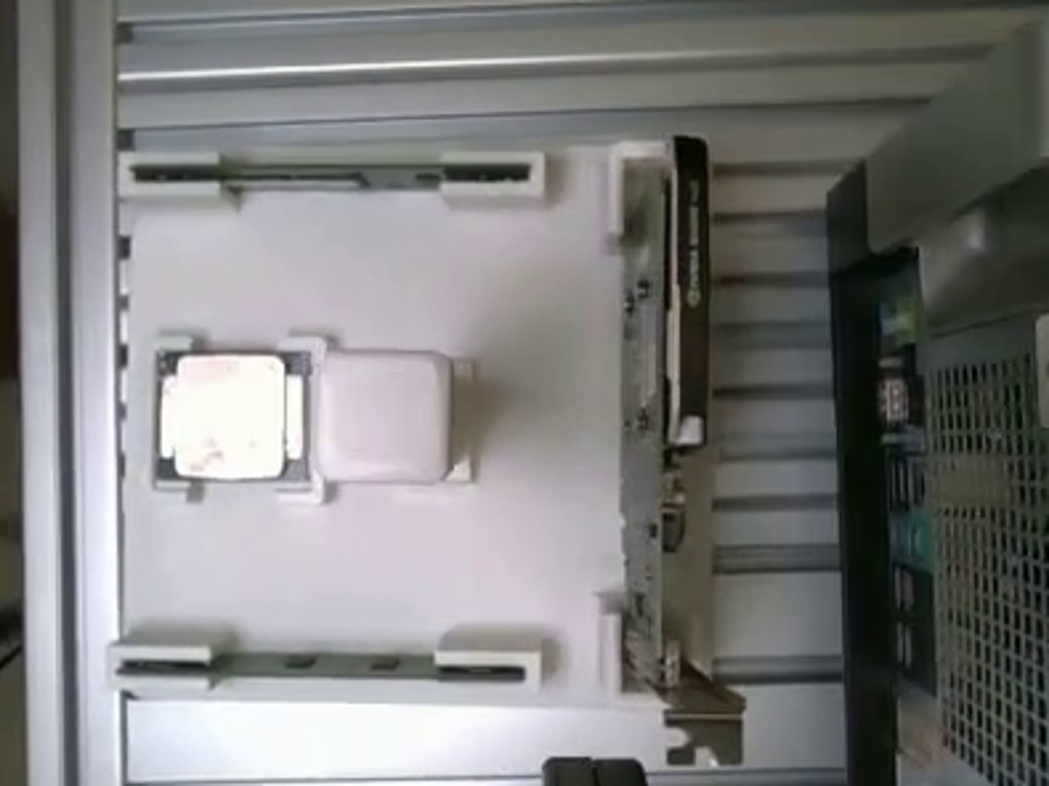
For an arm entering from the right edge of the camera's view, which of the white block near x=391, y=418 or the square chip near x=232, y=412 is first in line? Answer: the white block
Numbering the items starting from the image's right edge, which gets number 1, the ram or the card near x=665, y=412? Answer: the card
